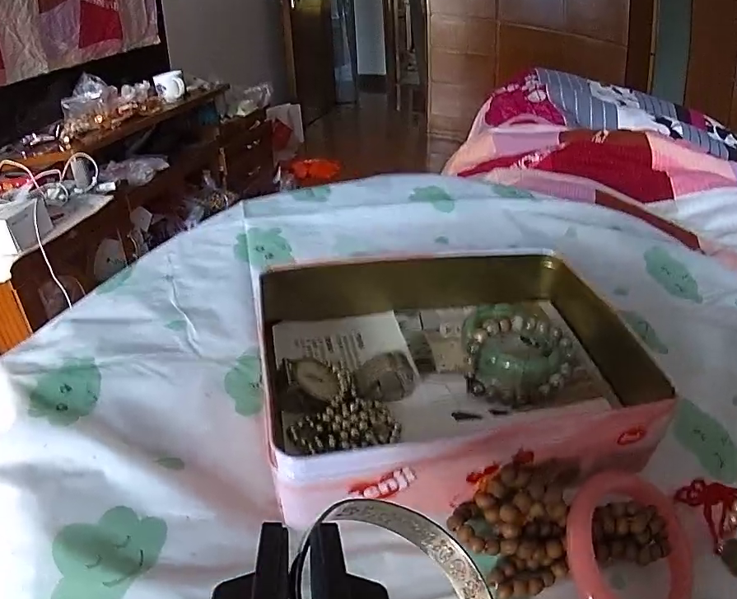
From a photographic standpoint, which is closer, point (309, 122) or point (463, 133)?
point (463, 133)

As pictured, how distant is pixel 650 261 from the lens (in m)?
0.42

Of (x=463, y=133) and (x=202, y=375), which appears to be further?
(x=463, y=133)

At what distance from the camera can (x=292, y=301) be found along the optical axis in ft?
1.04

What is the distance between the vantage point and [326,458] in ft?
0.58

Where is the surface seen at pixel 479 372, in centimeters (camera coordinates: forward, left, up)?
(27.5, -6.2, -3.9)

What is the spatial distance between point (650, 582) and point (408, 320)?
0.22 meters

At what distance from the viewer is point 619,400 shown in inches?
10.76

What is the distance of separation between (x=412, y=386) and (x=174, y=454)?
134mm

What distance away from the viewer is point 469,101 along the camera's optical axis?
2.99 meters

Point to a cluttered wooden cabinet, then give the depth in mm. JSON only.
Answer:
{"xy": [91, 203], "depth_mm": 1097}

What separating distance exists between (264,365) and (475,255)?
0.548 ft

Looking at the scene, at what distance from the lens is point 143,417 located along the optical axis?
24.4 cm

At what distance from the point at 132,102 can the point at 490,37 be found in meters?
2.24

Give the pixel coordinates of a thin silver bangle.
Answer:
(462,573)

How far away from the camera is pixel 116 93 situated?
1.29 m

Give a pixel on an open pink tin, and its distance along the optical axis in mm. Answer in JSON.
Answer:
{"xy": [462, 454], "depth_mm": 192}

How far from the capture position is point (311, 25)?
325.6 centimetres

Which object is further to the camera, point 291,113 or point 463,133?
point 463,133

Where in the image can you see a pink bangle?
(631, 557)

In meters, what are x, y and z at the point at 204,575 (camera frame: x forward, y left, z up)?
(0.168, 0.063, -0.106)
